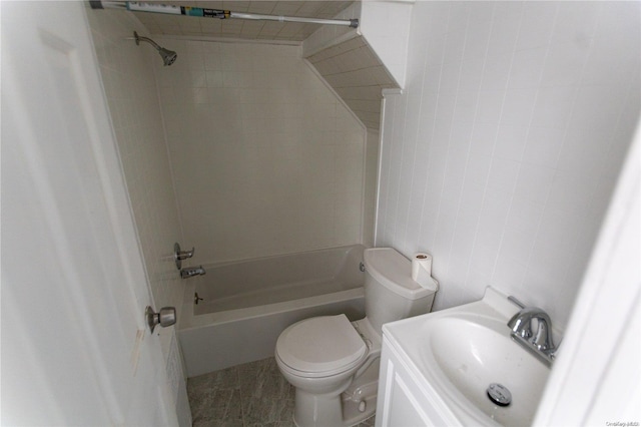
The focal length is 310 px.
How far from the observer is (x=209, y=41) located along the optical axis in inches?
83.2

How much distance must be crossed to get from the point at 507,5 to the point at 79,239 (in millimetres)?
1233

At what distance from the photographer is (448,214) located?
126 centimetres

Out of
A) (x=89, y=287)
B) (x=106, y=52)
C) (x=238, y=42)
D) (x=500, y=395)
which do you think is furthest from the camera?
(x=238, y=42)

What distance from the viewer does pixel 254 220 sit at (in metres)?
2.62

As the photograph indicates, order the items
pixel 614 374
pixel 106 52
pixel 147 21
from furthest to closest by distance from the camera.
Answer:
pixel 147 21 > pixel 106 52 > pixel 614 374

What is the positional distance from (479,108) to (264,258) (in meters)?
2.05

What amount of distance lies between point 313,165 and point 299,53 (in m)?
0.85

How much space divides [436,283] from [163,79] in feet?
6.92

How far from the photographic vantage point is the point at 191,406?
66.3 inches

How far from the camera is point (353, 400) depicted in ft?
5.46

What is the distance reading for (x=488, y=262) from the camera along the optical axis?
1101 millimetres

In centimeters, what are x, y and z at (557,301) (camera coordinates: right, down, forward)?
(68, 25, 89)

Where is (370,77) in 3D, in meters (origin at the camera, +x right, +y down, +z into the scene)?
(0.27, -0.74, 1.68)

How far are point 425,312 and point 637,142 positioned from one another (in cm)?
128

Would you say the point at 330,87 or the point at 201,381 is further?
the point at 330,87

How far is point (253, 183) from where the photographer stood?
2.52m

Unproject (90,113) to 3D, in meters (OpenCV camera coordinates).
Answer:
(-0.43, -0.19, 0.58)

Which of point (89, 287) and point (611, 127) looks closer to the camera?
point (89, 287)

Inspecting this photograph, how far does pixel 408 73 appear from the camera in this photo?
1.42 m

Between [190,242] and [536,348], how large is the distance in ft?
7.59

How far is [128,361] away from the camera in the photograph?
621 mm

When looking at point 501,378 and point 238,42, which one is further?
point 238,42
